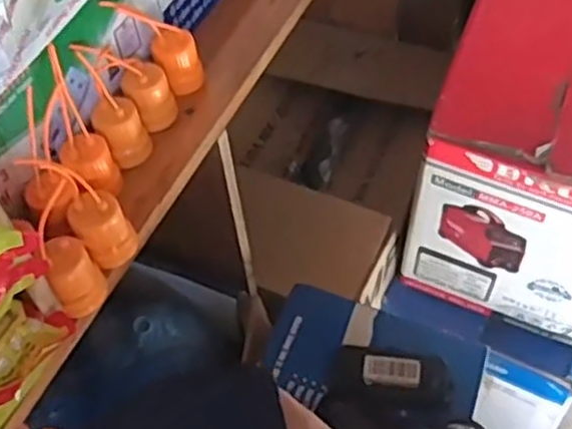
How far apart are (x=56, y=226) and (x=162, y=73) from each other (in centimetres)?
16.7

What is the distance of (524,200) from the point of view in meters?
0.722

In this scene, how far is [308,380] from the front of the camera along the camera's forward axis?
2.245ft

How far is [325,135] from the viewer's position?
3.565 feet

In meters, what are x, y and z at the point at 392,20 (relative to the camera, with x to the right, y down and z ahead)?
(0.163, -0.297, 1.126)

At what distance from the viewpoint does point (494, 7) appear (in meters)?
0.831

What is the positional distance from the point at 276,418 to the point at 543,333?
65.8 cm

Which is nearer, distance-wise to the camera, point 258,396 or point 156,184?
point 258,396

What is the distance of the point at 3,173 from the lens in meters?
0.524

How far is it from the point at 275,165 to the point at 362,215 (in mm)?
187

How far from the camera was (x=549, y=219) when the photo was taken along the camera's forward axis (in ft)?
2.380

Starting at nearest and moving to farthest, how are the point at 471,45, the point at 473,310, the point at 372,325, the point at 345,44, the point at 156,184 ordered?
the point at 156,184
the point at 372,325
the point at 471,45
the point at 473,310
the point at 345,44

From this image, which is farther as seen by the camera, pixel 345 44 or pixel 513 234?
pixel 345 44

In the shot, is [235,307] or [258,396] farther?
[235,307]

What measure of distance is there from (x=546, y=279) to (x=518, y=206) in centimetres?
11.5

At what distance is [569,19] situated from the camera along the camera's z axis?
82.8 cm

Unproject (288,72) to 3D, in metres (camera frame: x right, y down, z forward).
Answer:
(0.003, -0.208, 1.077)

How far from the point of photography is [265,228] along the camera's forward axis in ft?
3.062

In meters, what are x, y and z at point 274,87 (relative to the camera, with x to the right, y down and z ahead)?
(-0.016, -0.187, 1.083)

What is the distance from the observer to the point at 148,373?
774 millimetres

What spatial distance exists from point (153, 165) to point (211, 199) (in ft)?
0.563

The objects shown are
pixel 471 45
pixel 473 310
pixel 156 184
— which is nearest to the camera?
pixel 156 184

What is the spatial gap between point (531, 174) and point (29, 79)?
1.484 feet
